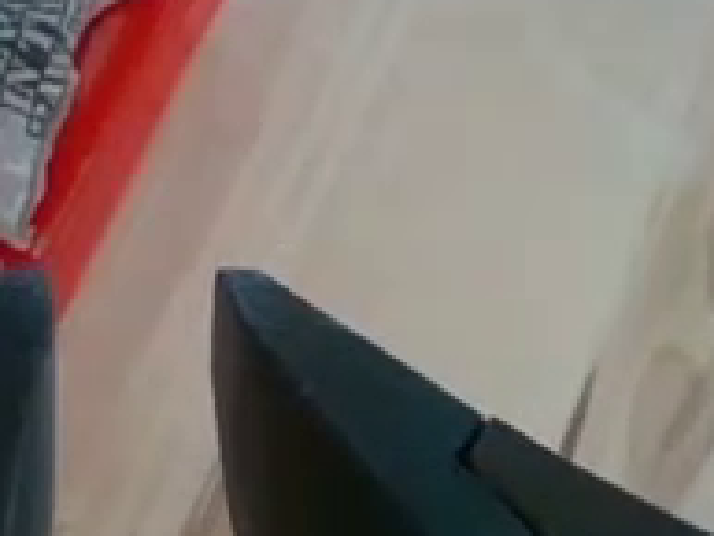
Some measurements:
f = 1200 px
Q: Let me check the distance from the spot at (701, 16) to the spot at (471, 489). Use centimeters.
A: 15.6 cm.
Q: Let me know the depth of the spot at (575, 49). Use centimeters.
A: 20.3 cm.
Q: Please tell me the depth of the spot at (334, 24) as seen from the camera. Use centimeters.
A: 19.5 cm.
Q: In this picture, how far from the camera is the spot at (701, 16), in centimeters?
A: 20.9 cm.
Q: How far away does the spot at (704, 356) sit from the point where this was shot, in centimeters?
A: 19.7 cm.
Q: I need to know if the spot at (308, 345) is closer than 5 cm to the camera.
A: No.
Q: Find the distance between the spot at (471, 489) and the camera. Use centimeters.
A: 7.1 cm.
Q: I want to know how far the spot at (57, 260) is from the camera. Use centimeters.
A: 12.2 cm.
